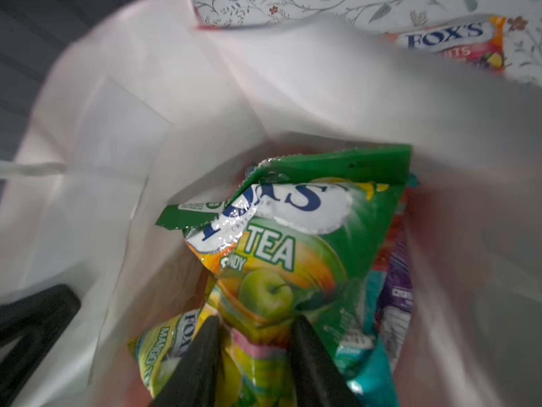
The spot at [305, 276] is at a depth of 9.6 cm.
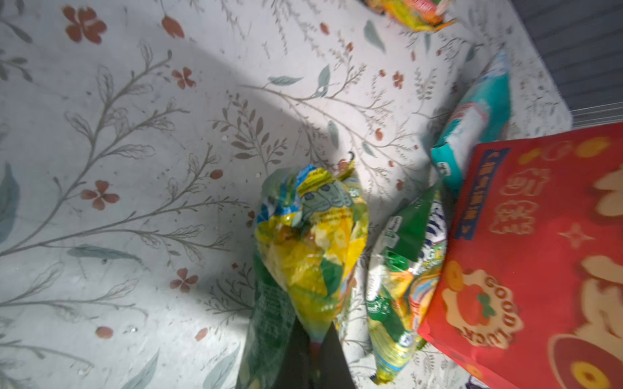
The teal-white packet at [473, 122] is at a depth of 24.0 cm.
